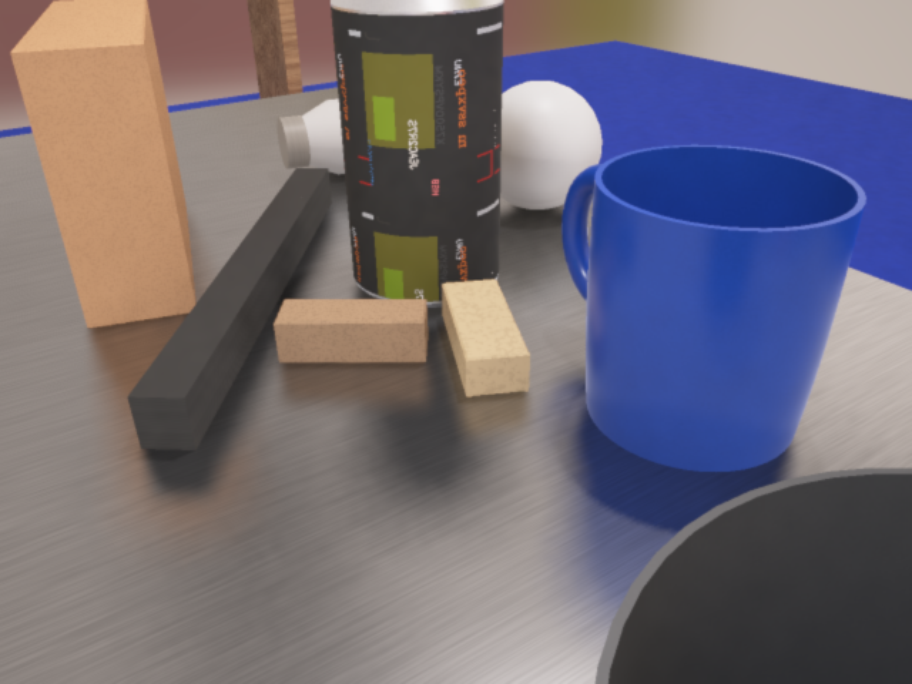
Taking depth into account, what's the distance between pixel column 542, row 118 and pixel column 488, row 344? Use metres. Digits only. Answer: 0.162
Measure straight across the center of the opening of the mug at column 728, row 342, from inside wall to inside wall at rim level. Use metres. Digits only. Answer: 0.071
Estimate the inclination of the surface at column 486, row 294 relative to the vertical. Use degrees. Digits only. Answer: 90
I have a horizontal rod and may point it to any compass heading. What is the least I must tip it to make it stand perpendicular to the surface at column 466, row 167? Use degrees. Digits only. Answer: 0
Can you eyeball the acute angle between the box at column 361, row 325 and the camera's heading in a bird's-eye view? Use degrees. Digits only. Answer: 89
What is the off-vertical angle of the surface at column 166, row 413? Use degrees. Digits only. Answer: 0
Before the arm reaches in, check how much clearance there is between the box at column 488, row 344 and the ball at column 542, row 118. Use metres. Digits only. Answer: 0.097
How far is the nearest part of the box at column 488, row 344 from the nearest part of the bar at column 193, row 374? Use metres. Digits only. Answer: 0.073
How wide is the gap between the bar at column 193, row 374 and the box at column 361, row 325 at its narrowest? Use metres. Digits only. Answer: 0.013
